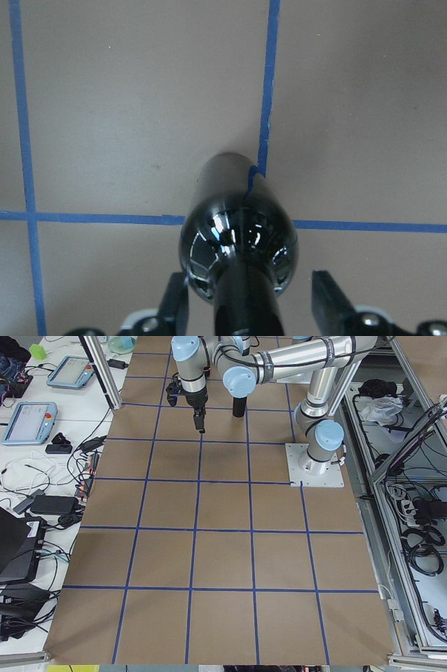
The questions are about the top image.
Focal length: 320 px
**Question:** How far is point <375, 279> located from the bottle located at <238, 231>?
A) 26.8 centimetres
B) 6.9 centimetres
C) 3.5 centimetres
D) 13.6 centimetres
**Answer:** A)

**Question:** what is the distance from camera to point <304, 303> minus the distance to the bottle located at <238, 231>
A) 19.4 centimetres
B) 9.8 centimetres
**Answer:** A)

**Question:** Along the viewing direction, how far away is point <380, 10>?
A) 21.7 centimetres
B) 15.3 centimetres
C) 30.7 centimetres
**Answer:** C)

